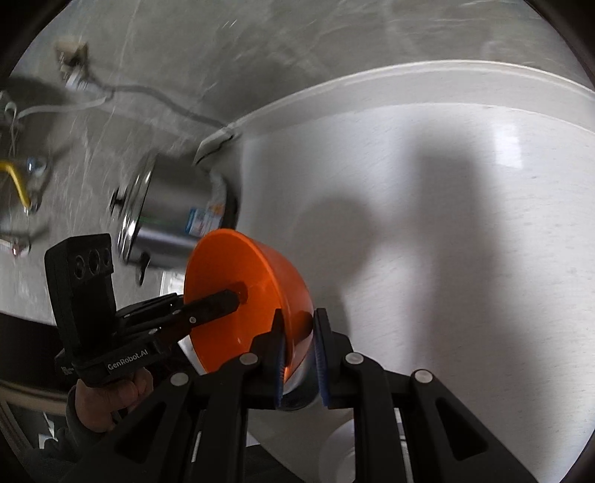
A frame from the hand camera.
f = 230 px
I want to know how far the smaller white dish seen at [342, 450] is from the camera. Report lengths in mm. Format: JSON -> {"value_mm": 202}
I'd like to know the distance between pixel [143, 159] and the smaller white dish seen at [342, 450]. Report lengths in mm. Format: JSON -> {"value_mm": 547}
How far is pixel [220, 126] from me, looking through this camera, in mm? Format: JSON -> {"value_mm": 446}
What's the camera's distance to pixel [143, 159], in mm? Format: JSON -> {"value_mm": 316}
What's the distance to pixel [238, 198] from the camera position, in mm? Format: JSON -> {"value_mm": 447}
